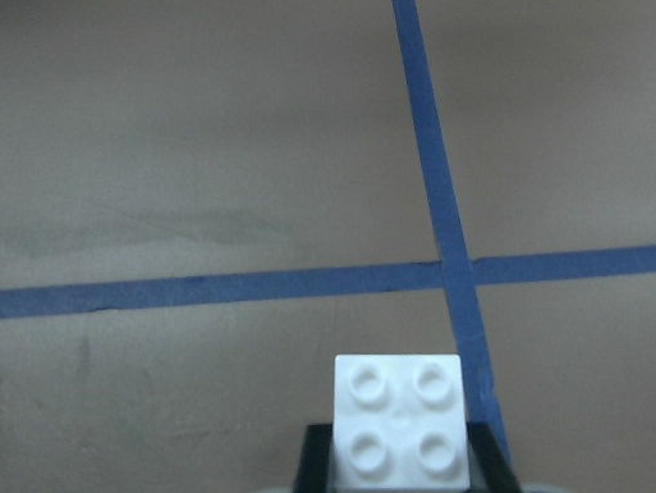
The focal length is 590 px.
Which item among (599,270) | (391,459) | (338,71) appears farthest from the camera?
(338,71)

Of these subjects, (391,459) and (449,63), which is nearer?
(391,459)

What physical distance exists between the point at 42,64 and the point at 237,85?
0.081 m

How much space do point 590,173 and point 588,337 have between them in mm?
66

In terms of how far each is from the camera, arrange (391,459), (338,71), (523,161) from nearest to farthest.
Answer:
(391,459)
(523,161)
(338,71)

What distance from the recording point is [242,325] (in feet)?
0.637

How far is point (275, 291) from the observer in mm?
200

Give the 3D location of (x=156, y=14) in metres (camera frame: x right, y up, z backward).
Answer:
(-0.075, 0.101, -0.263)

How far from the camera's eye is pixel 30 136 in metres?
0.232

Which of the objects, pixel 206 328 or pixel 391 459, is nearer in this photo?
pixel 391 459

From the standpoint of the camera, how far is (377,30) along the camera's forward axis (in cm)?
25.7

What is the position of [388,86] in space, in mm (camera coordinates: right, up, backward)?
(25, 65, -242)

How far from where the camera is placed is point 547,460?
0.173m

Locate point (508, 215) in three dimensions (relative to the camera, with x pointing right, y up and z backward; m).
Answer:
(0.065, 0.011, -0.212)

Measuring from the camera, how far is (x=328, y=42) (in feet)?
0.834

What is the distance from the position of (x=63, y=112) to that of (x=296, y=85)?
0.092m

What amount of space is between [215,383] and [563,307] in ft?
0.379

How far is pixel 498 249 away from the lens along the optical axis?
0.675 ft

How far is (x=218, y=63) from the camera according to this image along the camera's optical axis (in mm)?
249

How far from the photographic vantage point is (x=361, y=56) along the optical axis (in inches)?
9.84

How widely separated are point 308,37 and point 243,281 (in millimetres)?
116

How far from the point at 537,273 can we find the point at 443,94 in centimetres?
8.5

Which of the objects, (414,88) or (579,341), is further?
(414,88)
